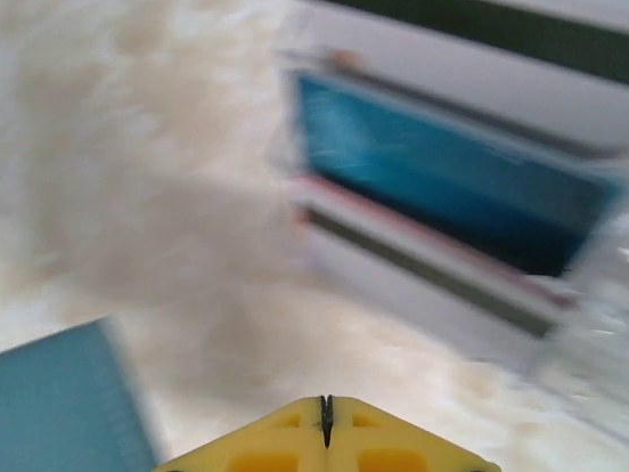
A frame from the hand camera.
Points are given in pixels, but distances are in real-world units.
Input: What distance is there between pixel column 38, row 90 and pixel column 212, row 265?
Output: 17.0 cm
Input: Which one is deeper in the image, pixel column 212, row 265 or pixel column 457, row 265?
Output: pixel column 212, row 265
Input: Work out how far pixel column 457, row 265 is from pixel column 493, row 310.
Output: 1.9 cm
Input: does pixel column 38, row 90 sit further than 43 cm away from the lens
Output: no
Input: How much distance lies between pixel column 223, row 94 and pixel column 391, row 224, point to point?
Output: 13.6 cm
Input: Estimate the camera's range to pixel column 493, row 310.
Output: 12.7 cm
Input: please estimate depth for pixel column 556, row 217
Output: 10.7 cm
